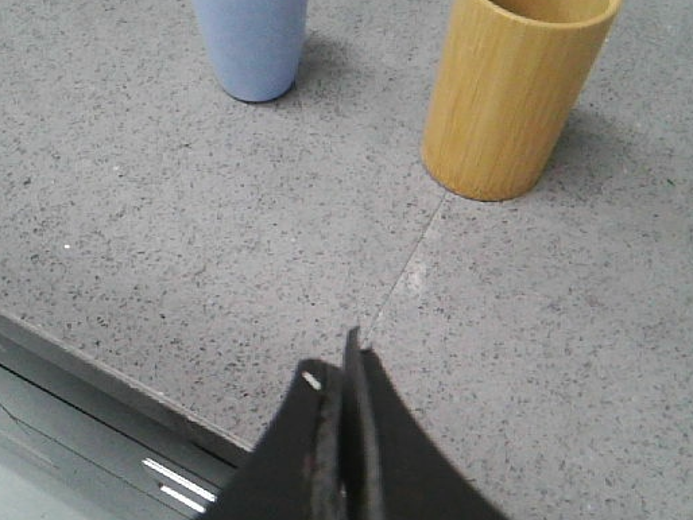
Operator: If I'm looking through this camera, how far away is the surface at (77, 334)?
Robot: The depth is 34.8 cm.
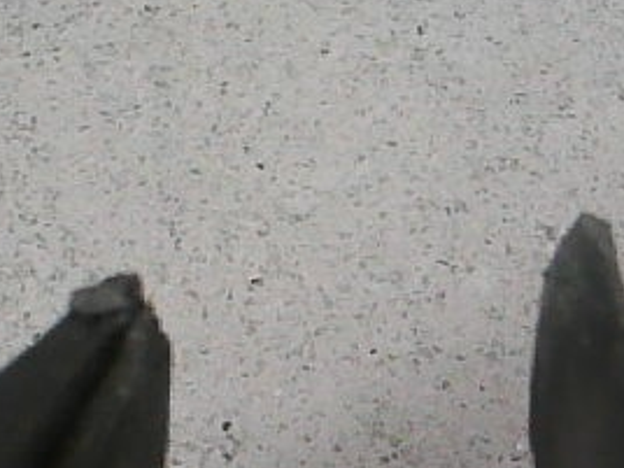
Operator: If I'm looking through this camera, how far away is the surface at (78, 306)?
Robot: The depth is 10.8 cm.
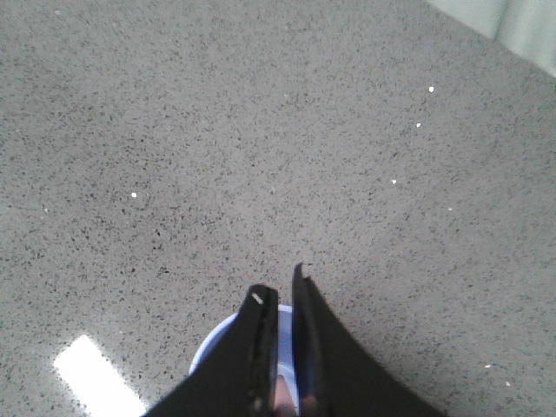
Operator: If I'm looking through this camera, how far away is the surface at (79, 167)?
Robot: The depth is 37.4 cm.
